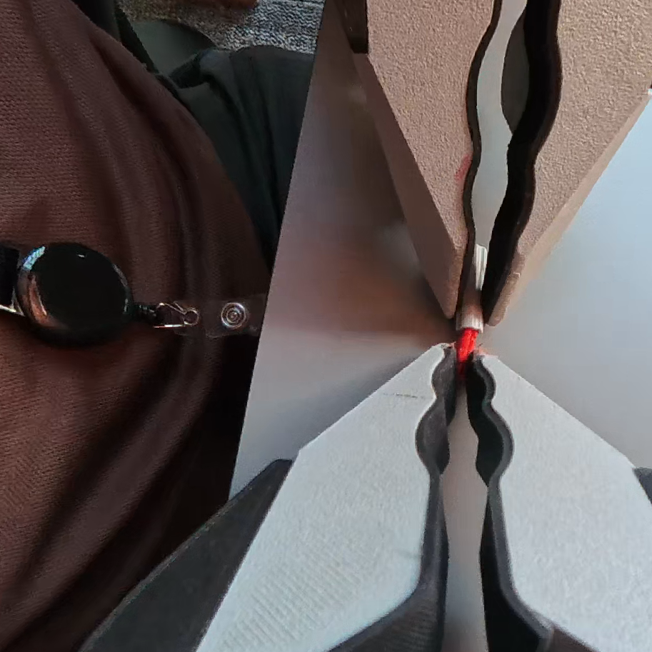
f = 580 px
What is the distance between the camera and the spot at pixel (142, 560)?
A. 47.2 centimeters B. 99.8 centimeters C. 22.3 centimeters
C
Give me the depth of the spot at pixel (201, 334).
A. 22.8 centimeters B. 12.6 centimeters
A
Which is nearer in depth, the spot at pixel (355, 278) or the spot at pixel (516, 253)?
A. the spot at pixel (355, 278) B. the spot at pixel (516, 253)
B
